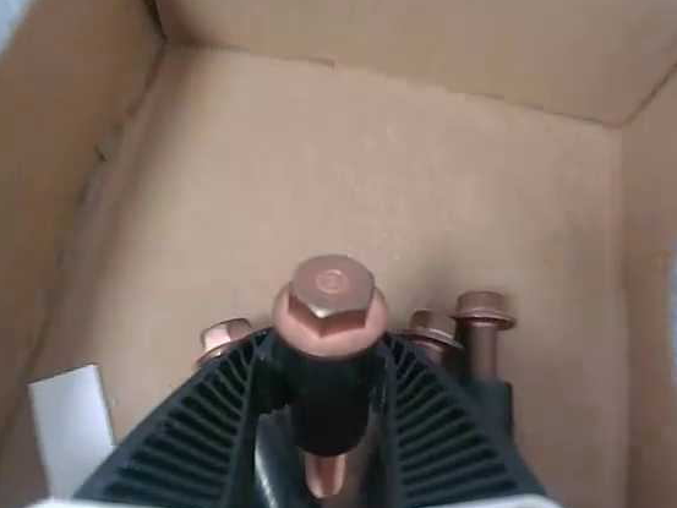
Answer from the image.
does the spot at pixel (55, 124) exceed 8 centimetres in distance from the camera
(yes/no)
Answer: Yes.
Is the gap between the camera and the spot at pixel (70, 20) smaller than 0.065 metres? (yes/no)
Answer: No.
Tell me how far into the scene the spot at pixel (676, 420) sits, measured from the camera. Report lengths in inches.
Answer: 6
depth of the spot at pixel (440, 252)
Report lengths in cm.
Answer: 20
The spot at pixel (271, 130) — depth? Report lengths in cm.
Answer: 21
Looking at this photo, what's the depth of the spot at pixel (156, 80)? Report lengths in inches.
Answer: 8
